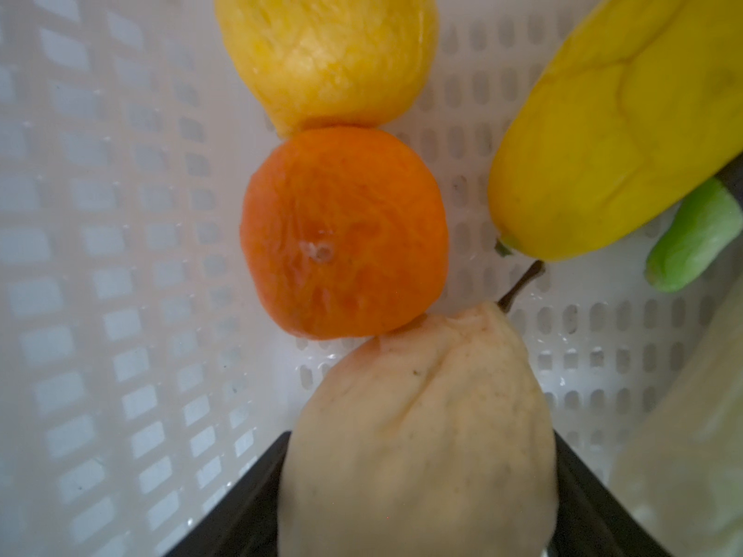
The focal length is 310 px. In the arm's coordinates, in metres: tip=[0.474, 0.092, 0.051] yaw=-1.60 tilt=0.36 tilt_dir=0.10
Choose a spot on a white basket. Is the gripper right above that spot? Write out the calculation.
White basket: at (133, 379)
Spot straight below the gripper: (416, 392)
Error right in the image ≈ -0.072 m
Error up in the image ≈ 0.025 m
Image right, in the arm's axes = (cos(yaw), sin(yaw)) = (cos(-1.60), sin(-1.60)) = (-0.029, -1.000)
Image up, in the arm's axes = (-sin(yaw), cos(yaw)) = (1.000, -0.029)
Move = error right * image right + error up * image up = -0.072 * (-0.029, -1.000) + 0.025 * (1.000, -0.029) = (0.027, 0.071) m
New position = tip + move = (0.474, 0.092) + (0.027, 0.071) = (0.501, 0.163) m
Distance to move = sqrt(0.027^2 + 0.071^2) = 0.076 m
Lined up (within 0.02 m)? 0.076 >= 0.02, so no
